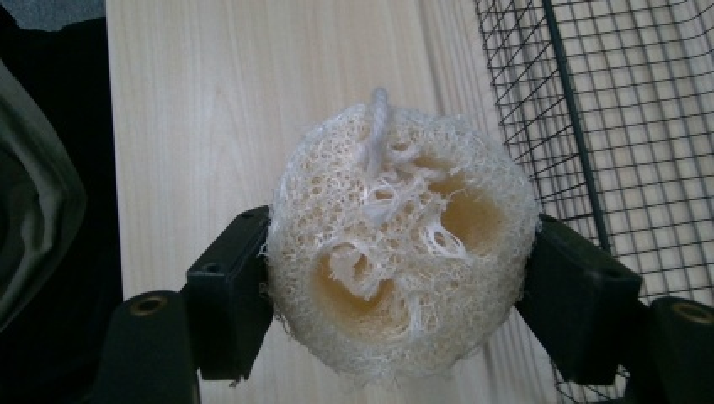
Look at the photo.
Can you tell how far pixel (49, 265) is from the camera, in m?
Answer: Roughly 0.309 m.
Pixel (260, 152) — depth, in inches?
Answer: Roughly 9.1 in.
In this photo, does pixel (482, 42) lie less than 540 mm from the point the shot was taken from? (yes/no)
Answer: Yes.
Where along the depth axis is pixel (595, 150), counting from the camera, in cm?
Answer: Roughly 23.1 cm.
